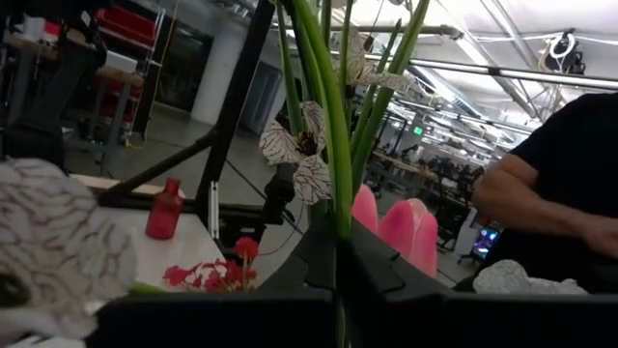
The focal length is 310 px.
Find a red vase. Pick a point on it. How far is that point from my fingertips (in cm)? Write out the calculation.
Where the fingertips would meet: pixel (340, 231), depth ~ 11.0 cm
Red vase: pixel (166, 211), depth ~ 65.4 cm
Ahead = object depth - fingertip depth = 65.4 - 11.0 = 54.4 cm
Right of the fingertips ~ -31.4 cm
Down from the fingertips ~ 5.3 cm
Distance = sqrt(ahead**2 + right**2 + down**2) = sqrt(54.4**2 + (-31.4)**2 + 5.3**2) = 63.0 cm
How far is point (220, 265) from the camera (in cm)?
56.2
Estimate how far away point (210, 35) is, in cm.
572.6
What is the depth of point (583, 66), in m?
3.888
